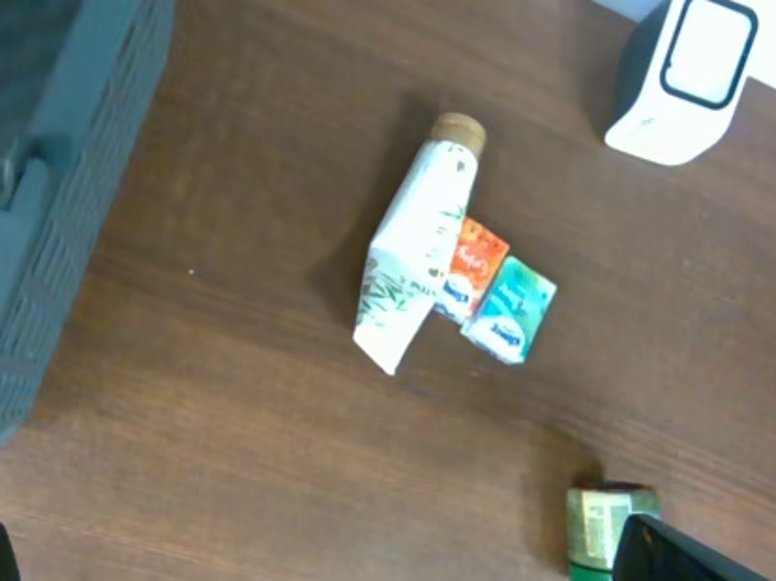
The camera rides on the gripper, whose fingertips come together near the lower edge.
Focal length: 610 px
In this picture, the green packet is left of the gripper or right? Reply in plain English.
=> Right, that's it.
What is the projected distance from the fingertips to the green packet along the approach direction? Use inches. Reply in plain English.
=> About 14.8 inches along the axis.
